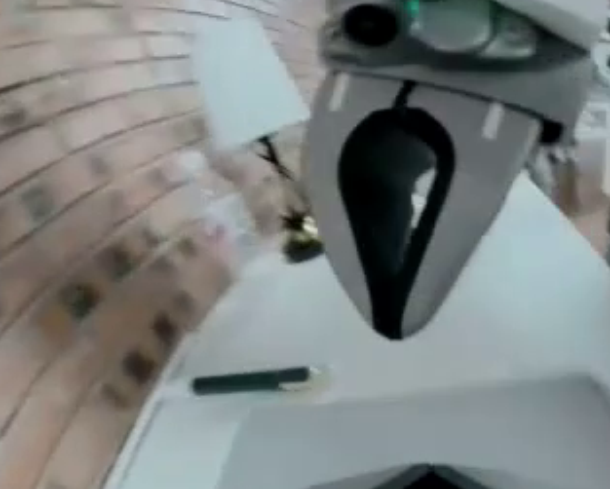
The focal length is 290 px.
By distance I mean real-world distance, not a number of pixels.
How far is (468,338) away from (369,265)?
0.492 ft

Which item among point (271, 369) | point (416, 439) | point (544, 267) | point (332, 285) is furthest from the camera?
point (332, 285)

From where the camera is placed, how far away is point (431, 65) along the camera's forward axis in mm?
102

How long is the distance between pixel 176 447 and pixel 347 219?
294 mm

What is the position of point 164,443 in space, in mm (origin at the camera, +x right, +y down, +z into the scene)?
(-165, 194, 274)

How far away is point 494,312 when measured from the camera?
209mm

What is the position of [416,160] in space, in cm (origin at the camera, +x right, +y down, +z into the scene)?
(5.0, -4.2, 13.7)

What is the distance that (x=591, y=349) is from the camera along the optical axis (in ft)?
0.436

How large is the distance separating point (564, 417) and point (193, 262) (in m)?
0.522

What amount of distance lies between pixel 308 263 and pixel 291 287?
53mm

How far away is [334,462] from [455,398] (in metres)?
0.100

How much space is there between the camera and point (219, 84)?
16.34 inches

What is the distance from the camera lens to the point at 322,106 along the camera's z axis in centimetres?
13.3

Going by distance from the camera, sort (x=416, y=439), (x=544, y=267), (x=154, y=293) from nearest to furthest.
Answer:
(x=416, y=439)
(x=544, y=267)
(x=154, y=293)

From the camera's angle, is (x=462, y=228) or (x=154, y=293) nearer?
(x=462, y=228)

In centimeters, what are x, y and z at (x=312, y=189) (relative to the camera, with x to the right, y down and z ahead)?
(0.3, -2.3, 13.2)

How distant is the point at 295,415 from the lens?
0.224 m

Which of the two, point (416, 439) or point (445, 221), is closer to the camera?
point (445, 221)

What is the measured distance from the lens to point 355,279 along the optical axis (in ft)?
0.384

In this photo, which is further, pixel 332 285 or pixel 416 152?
pixel 332 285

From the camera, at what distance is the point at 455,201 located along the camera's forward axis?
97mm

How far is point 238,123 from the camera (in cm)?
42.1
